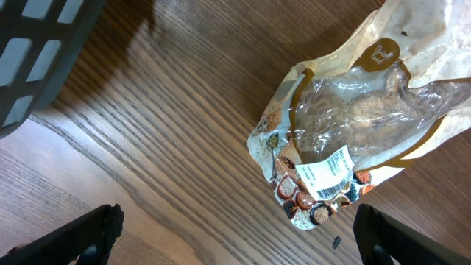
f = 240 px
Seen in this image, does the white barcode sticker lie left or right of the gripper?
right

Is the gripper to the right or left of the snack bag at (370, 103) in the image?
left

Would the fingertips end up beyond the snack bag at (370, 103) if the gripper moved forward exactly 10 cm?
yes

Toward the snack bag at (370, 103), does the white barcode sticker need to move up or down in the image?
up

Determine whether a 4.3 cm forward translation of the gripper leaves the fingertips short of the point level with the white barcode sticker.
yes

